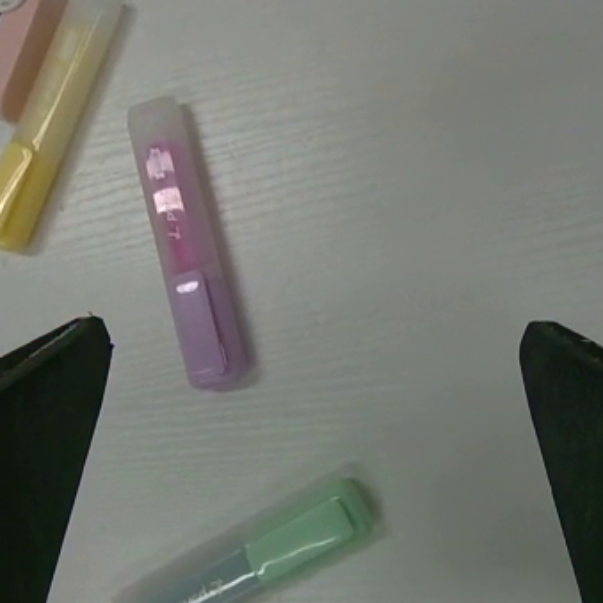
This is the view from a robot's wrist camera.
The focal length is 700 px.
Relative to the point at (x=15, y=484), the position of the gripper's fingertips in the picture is higher.
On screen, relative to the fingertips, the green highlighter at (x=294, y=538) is lower.
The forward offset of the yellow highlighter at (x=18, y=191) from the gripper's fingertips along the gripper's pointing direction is 12.1 cm.
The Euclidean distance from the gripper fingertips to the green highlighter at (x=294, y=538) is 13.3 cm.
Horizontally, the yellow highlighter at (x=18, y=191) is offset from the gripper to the left.
